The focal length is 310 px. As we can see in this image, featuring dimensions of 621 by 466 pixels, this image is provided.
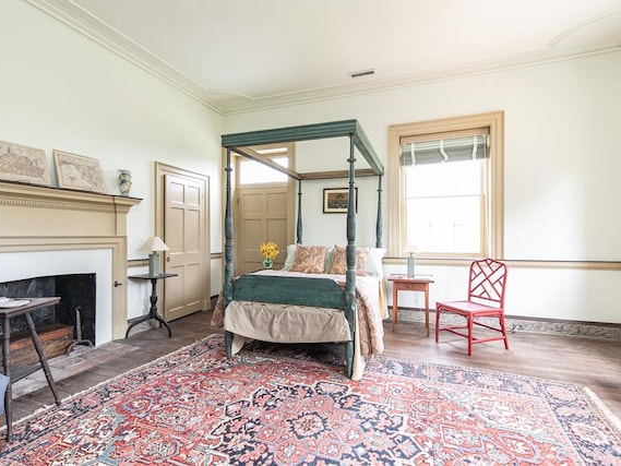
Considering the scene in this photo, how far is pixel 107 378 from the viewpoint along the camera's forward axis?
259cm

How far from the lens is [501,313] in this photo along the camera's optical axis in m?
3.26

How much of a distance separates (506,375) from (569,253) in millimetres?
2080

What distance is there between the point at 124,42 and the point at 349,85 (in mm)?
2914

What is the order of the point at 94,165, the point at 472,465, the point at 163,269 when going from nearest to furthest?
1. the point at 472,465
2. the point at 94,165
3. the point at 163,269

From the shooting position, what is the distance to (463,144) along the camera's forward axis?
4250mm

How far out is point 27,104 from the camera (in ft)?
9.16

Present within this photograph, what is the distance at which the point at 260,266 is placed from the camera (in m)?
5.39

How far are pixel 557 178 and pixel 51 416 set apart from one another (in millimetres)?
5397

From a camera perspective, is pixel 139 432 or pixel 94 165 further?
pixel 94 165

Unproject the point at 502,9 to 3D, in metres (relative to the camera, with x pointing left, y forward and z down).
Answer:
(-1.86, 3.02, -2.17)

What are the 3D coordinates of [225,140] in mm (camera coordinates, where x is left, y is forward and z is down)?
(807, 2906, -877)

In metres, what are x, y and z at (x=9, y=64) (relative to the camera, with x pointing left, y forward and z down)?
(2.64, 2.66, -1.47)

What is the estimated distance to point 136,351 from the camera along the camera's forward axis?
3192 millimetres

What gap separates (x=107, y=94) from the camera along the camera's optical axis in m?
3.51

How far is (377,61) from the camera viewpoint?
3961 mm

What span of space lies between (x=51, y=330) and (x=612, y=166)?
20.9 ft

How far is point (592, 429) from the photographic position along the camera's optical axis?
193 cm

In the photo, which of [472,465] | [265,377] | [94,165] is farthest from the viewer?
[94,165]

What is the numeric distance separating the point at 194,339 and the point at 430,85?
4.55m

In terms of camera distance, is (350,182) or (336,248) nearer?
(350,182)

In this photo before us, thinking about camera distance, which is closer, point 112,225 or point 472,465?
point 472,465

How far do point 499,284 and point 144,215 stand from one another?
4609mm
